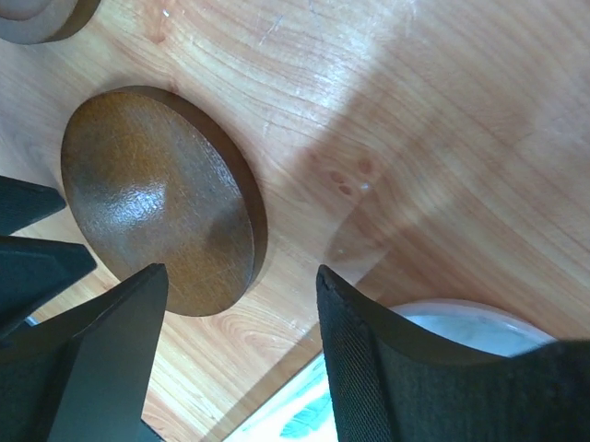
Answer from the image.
Question: Does the brown coaster located at column 166, row 202 lie closer than 3 inches to the tips of the claw? Return a boolean.
Answer: True

